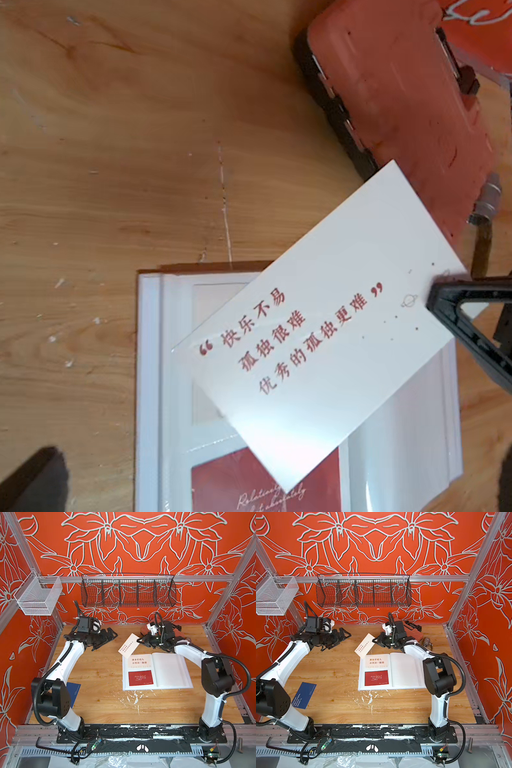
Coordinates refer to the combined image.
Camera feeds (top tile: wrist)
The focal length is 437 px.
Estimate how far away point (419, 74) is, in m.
0.45
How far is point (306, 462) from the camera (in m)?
0.23
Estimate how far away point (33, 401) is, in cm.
25.4
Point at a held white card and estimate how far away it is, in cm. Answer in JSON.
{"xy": [326, 317], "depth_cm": 22.8}
